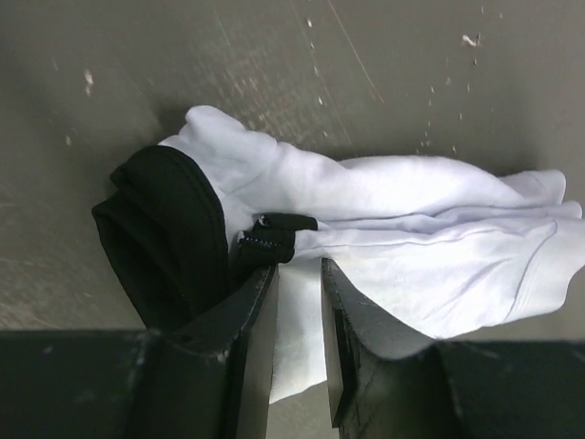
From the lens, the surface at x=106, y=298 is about 13.2 centimeters away.
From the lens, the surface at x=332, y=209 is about 14.1 centimeters away.
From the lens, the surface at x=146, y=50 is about 11.6 centimeters away.
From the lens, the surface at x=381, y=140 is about 16.5 centimeters away.
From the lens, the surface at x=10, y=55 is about 10.3 centimeters away.
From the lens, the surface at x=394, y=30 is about 15.2 centimeters away.
